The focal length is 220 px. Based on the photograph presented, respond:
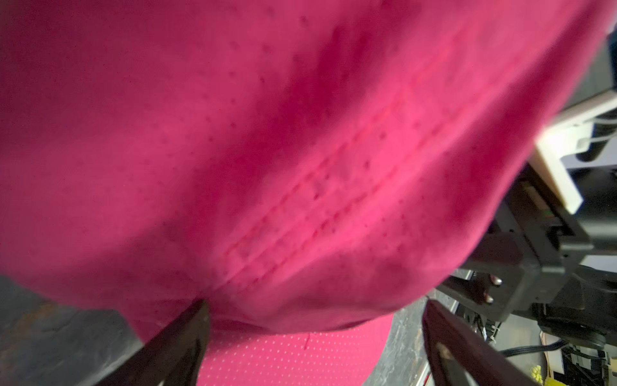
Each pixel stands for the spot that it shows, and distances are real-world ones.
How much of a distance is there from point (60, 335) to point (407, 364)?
281 millimetres

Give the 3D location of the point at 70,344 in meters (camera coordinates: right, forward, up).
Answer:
(-0.104, 0.093, -0.062)

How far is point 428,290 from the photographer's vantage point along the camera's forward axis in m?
0.102

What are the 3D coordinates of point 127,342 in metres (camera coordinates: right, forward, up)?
(-0.088, 0.104, -0.068)

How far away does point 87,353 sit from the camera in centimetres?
9.6

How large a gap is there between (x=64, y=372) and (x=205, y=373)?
0.057m

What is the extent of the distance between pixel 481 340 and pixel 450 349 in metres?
0.012

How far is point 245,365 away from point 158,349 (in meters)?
0.080

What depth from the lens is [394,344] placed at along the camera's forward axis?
0.222 meters

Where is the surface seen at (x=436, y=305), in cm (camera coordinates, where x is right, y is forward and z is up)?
(5.1, 8.8, -4.3)

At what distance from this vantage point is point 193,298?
0.096 meters

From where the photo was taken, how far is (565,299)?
11.7 centimetres

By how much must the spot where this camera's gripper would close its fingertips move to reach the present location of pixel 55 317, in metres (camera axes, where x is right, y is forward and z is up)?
(-0.108, -0.004, 0.000)

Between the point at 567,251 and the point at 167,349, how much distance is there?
0.545 feet

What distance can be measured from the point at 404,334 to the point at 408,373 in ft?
0.136

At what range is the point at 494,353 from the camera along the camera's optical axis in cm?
6.6

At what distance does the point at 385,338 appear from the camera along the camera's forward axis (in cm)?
20.7

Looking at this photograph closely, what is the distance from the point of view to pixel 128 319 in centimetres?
9.6

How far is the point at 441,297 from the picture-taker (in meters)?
0.286
